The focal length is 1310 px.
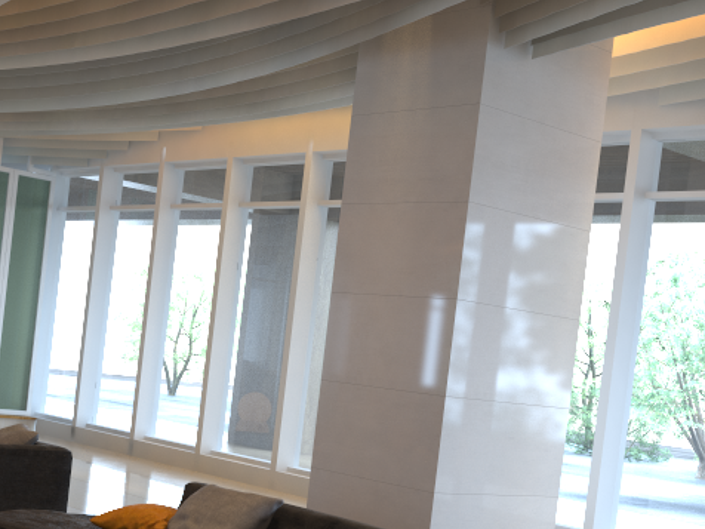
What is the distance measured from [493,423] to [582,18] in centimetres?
265

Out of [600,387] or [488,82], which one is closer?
[488,82]

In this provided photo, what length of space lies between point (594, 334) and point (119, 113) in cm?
552

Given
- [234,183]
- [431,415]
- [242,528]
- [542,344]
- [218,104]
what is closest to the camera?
[242,528]

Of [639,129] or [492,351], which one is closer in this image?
[492,351]

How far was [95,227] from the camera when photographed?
16.8m

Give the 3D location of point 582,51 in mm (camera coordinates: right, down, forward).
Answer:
(1571, -1442, 9153)

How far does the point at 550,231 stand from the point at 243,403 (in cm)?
619

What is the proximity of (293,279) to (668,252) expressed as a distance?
175 inches

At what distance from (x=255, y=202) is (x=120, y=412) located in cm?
351

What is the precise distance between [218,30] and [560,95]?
2.37 m

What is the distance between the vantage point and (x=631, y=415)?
34.4 feet

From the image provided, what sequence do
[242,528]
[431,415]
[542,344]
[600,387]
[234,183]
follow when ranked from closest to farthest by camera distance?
[242,528]
[431,415]
[542,344]
[600,387]
[234,183]

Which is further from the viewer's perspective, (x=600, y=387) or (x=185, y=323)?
(x=185, y=323)

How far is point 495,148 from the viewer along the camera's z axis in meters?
8.61

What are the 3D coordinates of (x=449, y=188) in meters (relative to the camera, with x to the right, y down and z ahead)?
(0.63, -0.48, 8.60)

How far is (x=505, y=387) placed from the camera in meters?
8.74

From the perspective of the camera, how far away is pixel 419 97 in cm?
894

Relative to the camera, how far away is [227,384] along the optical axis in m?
14.6

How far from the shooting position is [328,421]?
9182mm

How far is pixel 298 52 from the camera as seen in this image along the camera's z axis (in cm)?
976

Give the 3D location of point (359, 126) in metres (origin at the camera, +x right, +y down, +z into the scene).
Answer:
(0.05, -0.96, 9.37)

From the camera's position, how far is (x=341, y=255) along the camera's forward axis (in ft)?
30.6
